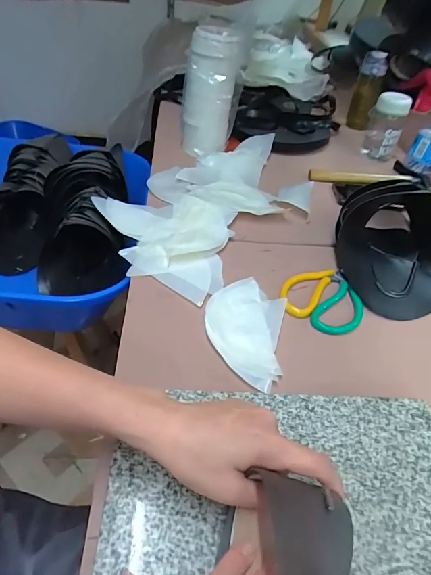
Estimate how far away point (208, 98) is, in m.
0.704
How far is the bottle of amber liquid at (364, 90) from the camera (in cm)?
95.0
